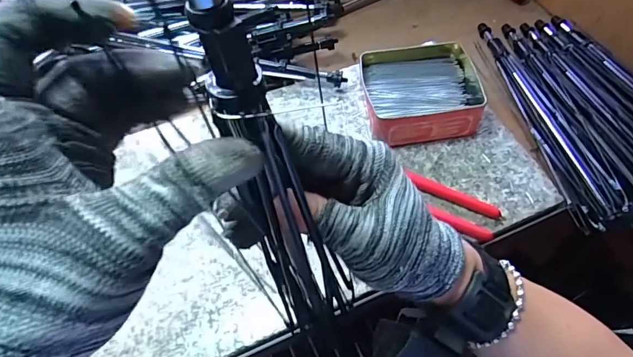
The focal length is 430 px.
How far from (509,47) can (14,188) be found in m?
0.572

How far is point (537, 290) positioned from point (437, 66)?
11.33 inches

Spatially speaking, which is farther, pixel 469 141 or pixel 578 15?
pixel 578 15

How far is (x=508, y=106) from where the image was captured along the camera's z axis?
499mm

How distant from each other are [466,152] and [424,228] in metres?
0.247

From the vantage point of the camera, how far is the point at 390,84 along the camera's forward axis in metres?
0.464

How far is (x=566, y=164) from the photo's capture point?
42.2 cm

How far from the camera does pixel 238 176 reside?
15.5 centimetres

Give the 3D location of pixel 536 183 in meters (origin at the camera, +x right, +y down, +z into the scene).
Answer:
(0.225, 0.005, 0.416)

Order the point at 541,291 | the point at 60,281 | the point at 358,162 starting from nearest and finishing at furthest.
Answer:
the point at 60,281 → the point at 358,162 → the point at 541,291

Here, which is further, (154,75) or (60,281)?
(154,75)

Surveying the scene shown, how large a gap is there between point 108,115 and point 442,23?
0.530 metres

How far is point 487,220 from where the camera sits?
0.401 meters

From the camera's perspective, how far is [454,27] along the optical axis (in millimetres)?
586

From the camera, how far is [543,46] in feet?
1.738

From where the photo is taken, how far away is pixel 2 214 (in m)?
0.135

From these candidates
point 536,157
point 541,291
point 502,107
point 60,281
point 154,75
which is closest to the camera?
point 60,281

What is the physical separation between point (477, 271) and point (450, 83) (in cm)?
27.6

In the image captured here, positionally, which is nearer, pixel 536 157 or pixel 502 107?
pixel 536 157

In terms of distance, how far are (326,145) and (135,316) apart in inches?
10.55

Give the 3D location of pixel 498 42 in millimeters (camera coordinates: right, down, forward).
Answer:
(254, -189, 562)

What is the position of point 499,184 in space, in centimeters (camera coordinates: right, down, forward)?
(18.7, 0.6, 42.0)

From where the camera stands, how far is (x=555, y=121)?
17.52 inches
